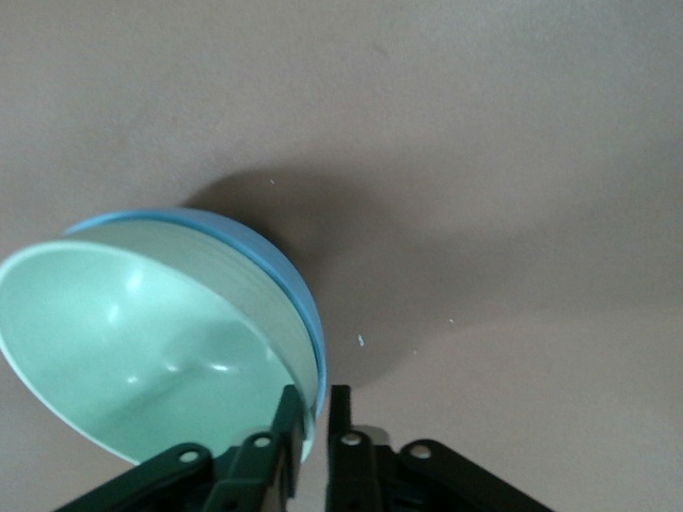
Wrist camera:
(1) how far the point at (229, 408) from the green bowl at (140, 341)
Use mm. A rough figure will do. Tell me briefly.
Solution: Straight line: 54mm.
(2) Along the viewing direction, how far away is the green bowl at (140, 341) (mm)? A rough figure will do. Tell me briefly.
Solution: Looks like 199mm.
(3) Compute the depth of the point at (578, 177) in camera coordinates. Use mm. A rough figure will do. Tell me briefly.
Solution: Looks like 174mm.
